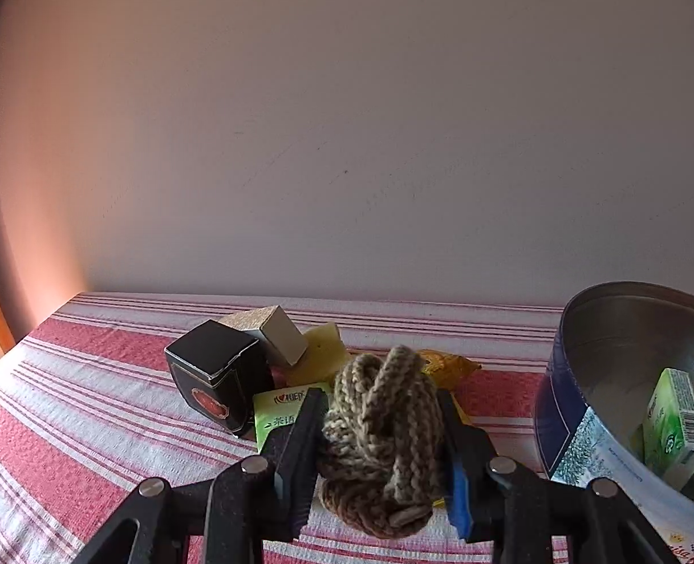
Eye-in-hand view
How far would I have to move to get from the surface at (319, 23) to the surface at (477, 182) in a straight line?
Approximately 0.22 m

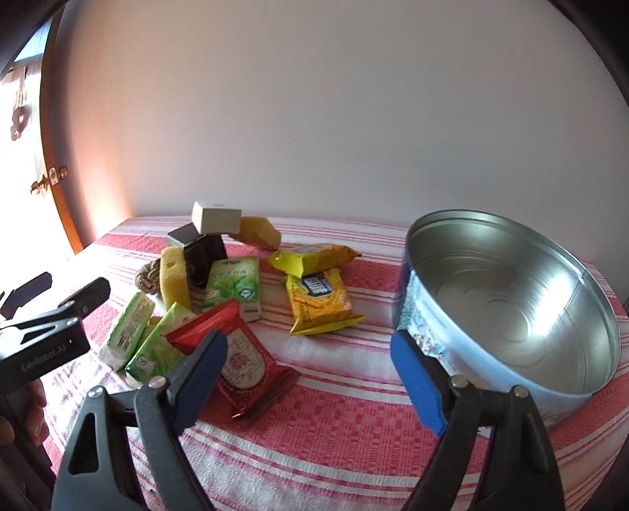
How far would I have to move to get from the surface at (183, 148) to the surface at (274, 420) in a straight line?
Approximately 0.45 m

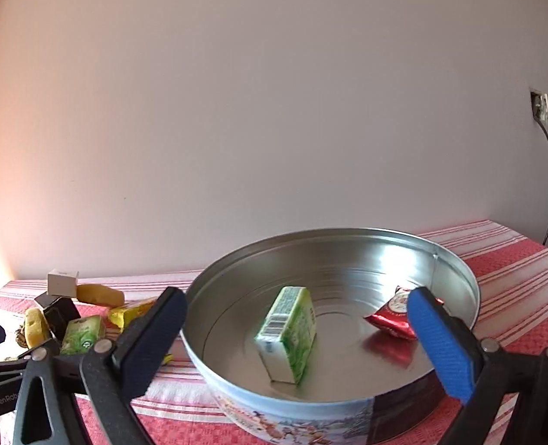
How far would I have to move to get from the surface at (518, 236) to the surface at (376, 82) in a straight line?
Approximately 0.38 m

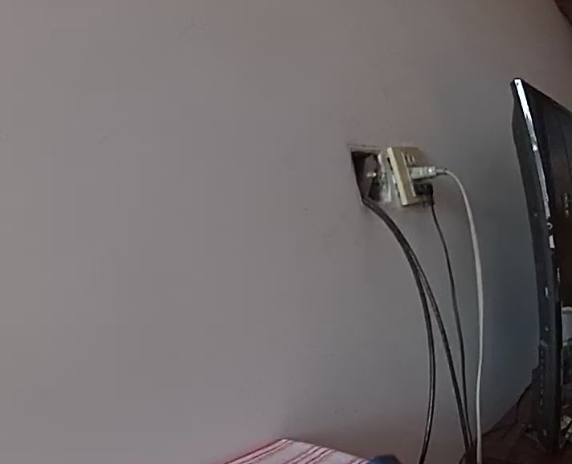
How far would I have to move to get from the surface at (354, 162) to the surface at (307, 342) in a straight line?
Approximately 0.24 m

